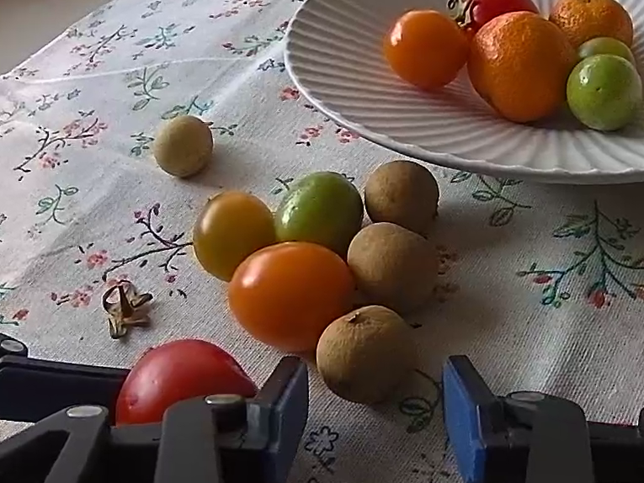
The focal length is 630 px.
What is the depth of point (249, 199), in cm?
20.5
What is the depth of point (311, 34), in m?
0.24
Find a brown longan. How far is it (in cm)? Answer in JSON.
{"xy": [364, 352], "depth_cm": 15.5}
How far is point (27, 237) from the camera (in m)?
0.24
